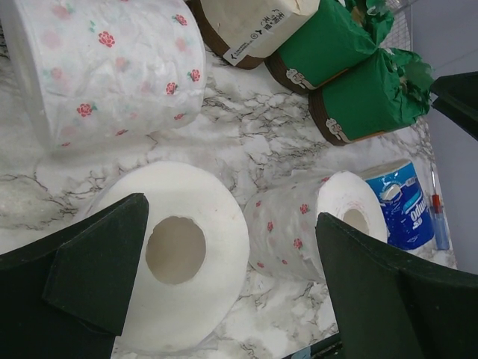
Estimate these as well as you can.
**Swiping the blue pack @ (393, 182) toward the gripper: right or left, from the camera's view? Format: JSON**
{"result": "left"}

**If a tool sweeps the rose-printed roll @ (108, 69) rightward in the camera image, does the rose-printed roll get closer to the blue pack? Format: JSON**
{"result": "yes"}

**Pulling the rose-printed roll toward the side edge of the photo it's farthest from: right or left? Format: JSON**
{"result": "right"}

